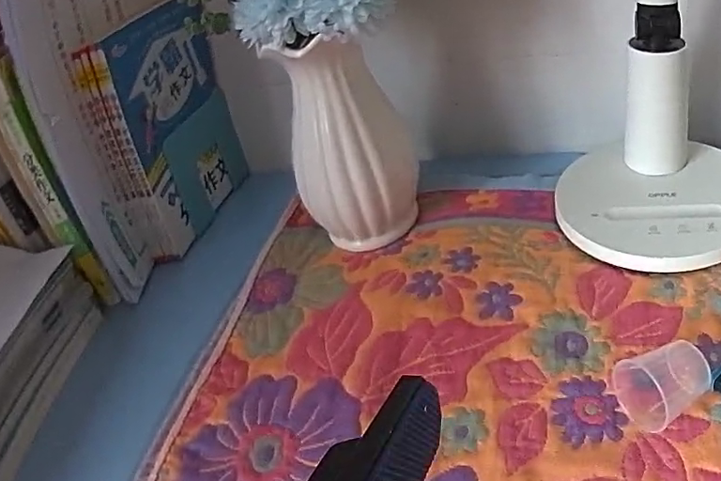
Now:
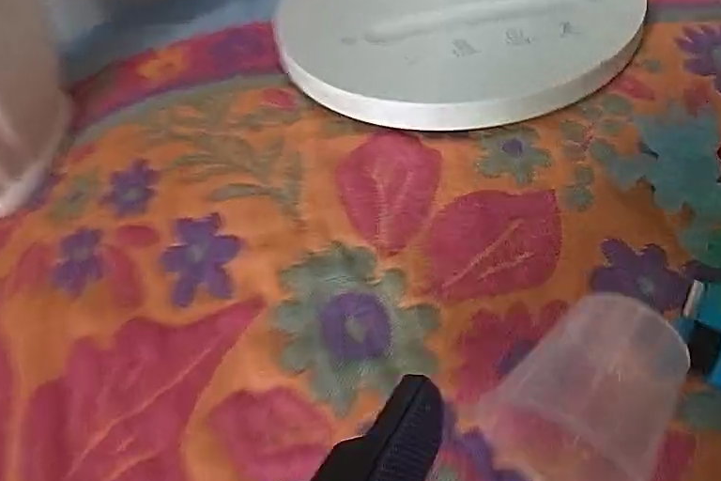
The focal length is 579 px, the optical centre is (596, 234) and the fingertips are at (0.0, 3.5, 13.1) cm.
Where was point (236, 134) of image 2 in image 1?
[526, 249]
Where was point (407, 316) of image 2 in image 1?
[596, 345]
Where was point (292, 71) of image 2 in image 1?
[561, 224]
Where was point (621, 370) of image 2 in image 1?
[683, 381]
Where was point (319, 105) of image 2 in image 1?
[574, 245]
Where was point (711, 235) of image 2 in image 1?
out of view
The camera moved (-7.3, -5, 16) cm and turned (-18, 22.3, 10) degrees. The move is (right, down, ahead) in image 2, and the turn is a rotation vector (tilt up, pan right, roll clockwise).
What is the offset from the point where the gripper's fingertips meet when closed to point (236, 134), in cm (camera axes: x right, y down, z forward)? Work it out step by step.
Match in image 1: (526, 249)
Lens distortion: too large to triangulate
Depth ≈ 17.5 cm
Right of the camera ≈ -12.8 cm
Down from the camera ≈ -3.6 cm
Offset = (right, down, depth) − fingertips = (-12.8, -3.6, 17.5) − (0.0, 3.5, 13.1) = (-12.8, -7.1, 4.4) cm
Between the fingers? no
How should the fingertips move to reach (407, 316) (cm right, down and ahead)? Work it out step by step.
Match in image 1: (596, 345)
Lens distortion: small
With the camera's turn undone = (596, 345) rotated by (18, -22.3, -10) degrees = (364, 181)
Shift in y = 181 − 316 = -135 px
Pixels from centre = 181 − 234 = -53 px
Depth = (focal length × move down − pixels from centre × move ahead) ÷ shift = (579 × (-5) − (-53) × 16) ÷ (-135) = (-2895 − (-848)) ÷ (-135) = -2047 ÷ (-135) = 15.2 cm
Right of the camera ≈ -5.2 cm
Down from the camera ≈ 2.2 cm
Offset = (right, down, depth) − fingertips = (-5.2, 2.2, 15.2) − (0.0, 3.5, 13.1) = (-5.2, -1.3, 2.1) cm
Between the fingers? no
